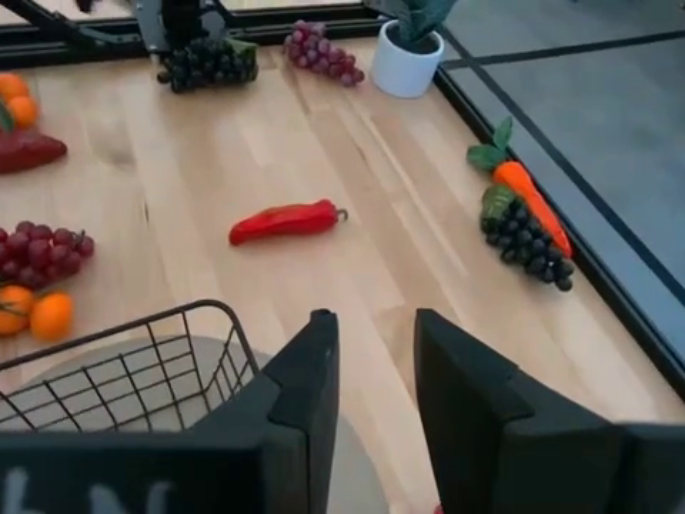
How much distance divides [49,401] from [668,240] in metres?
2.374

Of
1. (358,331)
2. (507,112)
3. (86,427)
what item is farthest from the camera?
(507,112)

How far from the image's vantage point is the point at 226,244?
20.33 inches

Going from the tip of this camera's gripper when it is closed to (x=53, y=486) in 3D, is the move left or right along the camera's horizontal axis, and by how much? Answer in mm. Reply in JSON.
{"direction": "left", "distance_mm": 29}

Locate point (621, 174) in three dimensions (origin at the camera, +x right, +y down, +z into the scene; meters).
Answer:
(1.358, -0.401, 2.257)

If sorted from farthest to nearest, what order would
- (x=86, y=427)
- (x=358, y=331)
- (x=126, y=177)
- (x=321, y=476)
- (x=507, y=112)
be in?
(x=507, y=112) → (x=126, y=177) → (x=358, y=331) → (x=86, y=427) → (x=321, y=476)

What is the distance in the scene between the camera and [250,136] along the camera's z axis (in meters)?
0.622

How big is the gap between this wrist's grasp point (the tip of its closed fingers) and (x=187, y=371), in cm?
32.8

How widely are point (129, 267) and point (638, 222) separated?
2231 mm

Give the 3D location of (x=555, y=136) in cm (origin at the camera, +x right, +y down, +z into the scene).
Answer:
(107.6, -61.0, 233.7)

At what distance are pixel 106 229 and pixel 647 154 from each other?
105.47 inches

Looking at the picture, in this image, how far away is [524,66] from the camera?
2.677 metres

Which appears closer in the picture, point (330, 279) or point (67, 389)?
point (67, 389)

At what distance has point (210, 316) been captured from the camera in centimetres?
46.6

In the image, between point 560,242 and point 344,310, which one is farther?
point 560,242

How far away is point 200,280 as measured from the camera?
485 mm

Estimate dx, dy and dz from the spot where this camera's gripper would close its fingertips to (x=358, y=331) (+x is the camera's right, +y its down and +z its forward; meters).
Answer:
(0.009, 0.061, 0.376)

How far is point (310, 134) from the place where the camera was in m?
0.646

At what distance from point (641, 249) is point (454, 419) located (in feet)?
7.494

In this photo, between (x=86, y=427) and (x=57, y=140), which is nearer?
(x=86, y=427)

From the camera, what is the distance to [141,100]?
622 mm

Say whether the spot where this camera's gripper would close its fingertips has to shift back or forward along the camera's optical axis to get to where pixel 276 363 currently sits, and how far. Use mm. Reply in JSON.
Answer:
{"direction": "back", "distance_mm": 34}

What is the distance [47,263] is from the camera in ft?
1.391

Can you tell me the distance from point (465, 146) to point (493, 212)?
161 mm

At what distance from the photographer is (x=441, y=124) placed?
70.9 centimetres

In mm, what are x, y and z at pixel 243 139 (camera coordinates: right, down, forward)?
(-135, -159, 616)

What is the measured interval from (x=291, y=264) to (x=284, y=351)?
44.0cm
